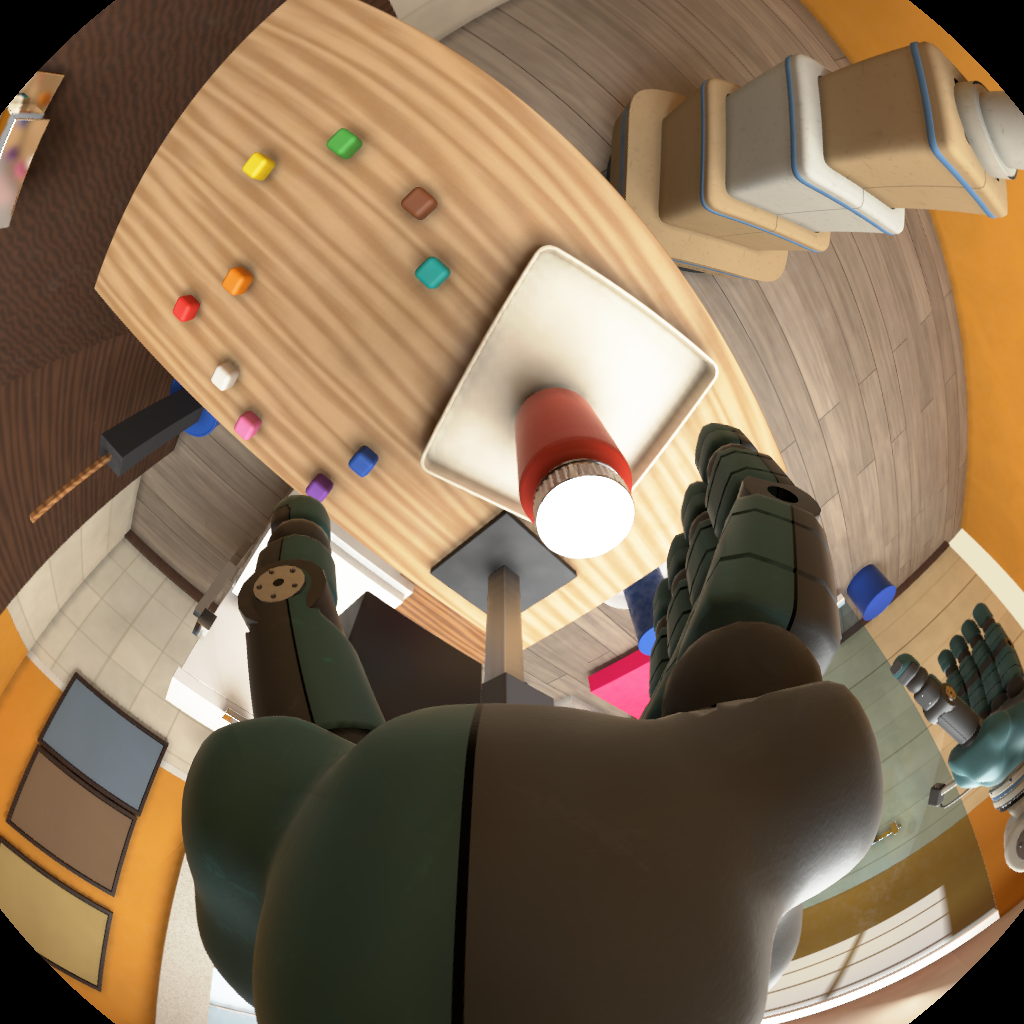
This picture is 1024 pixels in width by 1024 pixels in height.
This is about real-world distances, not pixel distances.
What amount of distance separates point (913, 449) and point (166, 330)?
270.5cm

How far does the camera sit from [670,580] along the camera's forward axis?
0.170 metres

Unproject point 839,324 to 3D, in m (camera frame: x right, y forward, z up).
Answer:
(1.241, 0.989, 0.711)

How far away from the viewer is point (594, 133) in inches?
28.69

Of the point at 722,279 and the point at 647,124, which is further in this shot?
the point at 722,279

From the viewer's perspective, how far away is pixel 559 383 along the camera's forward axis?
0.382m

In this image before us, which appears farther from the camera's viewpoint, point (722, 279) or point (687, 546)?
point (722, 279)

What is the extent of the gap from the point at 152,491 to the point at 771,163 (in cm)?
240.0

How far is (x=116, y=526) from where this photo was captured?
1.242 m

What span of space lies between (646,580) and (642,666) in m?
0.672

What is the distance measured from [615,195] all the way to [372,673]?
435mm

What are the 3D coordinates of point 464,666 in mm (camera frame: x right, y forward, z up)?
(-32, 247, -104)

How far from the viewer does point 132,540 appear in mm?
1418

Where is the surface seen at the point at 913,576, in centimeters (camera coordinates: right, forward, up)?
(293.9, 174.3, -47.2)

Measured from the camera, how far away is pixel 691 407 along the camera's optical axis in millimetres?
369

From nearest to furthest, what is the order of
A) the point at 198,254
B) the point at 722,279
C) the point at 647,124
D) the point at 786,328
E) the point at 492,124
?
1. the point at 492,124
2. the point at 198,254
3. the point at 647,124
4. the point at 722,279
5. the point at 786,328

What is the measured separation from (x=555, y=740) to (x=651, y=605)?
133.2 cm

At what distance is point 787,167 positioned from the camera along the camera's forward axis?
1.009 feet

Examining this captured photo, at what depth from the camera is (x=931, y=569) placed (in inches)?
64.57

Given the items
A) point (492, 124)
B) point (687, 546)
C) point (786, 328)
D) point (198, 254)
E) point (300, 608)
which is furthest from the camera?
point (786, 328)

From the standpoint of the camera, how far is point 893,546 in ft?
5.247

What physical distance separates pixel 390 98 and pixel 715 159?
60.7cm

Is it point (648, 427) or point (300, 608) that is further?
point (648, 427)
